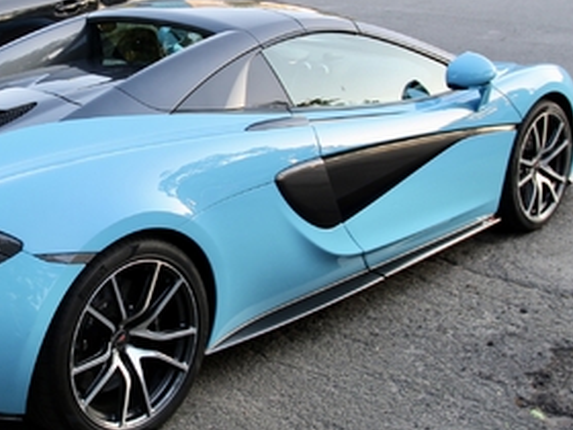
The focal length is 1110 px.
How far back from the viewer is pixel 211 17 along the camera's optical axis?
4576 mm

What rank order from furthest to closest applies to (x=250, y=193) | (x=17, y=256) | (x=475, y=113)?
(x=475, y=113) > (x=250, y=193) > (x=17, y=256)

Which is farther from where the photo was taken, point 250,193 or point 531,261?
point 531,261

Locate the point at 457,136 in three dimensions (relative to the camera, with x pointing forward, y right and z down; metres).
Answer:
(5.11, 0.76, -0.36)

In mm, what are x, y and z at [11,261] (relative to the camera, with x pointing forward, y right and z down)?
(3346, -840, 143)

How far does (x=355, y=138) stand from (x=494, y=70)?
3.30 feet

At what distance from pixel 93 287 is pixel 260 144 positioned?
37.8 inches

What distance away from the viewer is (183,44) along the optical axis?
4.45 m

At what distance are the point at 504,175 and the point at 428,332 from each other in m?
1.15

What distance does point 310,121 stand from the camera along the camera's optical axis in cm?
441

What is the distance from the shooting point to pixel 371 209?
463cm

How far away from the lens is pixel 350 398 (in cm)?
421

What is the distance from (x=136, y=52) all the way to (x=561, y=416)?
83.9 inches

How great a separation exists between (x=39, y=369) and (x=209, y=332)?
2.43 ft

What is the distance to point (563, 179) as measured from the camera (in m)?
6.13

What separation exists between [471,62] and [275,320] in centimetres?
167

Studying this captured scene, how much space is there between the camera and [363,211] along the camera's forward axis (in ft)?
15.0

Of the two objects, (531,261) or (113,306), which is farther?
(531,261)

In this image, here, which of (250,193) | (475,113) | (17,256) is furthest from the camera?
(475,113)

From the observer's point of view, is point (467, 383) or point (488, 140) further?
point (488, 140)

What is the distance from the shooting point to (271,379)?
4.33 m

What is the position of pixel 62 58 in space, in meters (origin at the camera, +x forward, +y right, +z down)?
(4.61, -0.95, -0.66)

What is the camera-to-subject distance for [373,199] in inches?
183
